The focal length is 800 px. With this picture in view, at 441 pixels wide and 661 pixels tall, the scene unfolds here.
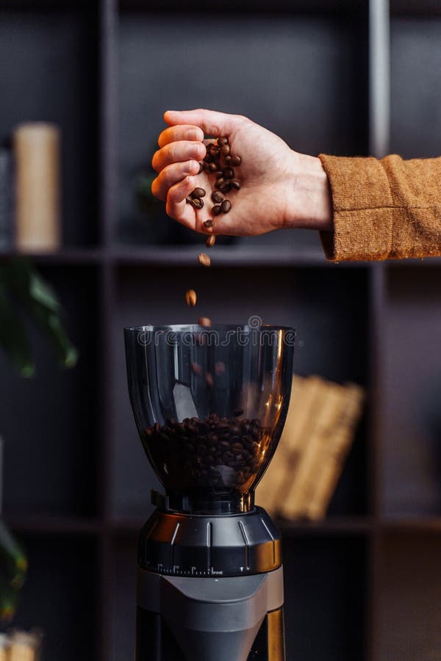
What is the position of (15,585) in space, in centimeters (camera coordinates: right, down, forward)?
(-50, 63, 197)

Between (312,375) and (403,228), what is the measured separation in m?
1.17

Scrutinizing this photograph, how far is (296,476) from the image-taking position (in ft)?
6.43

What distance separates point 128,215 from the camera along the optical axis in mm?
2135

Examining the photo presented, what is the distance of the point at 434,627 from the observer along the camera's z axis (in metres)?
2.17

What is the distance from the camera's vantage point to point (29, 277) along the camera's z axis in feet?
4.76

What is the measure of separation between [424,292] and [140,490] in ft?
3.08

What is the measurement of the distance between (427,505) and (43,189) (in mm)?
1272

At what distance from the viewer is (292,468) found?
1967mm

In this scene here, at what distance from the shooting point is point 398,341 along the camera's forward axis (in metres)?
2.18

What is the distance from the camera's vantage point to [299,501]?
6.45 feet

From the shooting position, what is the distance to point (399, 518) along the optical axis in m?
1.93

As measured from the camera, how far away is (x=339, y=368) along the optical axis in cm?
215

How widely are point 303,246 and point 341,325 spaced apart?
0.78 ft

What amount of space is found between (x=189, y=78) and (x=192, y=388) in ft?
4.99

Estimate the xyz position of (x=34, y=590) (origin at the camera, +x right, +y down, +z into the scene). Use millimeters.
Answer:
(-500, 703, 2158)

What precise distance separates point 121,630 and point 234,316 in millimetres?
903

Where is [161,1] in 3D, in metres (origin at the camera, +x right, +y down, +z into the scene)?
(-0.15, -0.83, 2.02)
